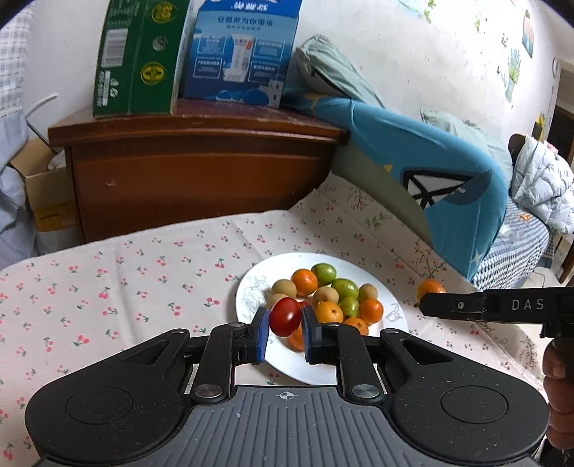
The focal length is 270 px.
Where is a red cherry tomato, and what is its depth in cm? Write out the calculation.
Position in the image: (286, 311)
Edges: (285, 297), (285, 337)
Size in pixels = 337 - 297 = 40 px
Physical size ~ 2.3 cm
Depth = focal length * physical size / size in pixels = 270 * 2.3 / 40 = 15.5 cm
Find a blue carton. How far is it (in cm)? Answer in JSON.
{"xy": [242, 44], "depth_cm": 46.7}
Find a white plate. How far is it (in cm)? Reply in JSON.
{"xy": [258, 281], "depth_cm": 31.8}
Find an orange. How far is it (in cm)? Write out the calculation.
Position in the image: (305, 281)
Edges: (299, 269), (310, 293)
Size in pixels = sqrt((310 - 299)**2 + (293 - 269)**2) = 26 px
Physical size ~ 3.1 cm
Depth = focal length * physical size / size in pixels = 270 * 3.1 / 26 = 32.2 cm
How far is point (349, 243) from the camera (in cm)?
43.3
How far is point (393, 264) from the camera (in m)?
0.389
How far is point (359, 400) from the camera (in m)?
0.056
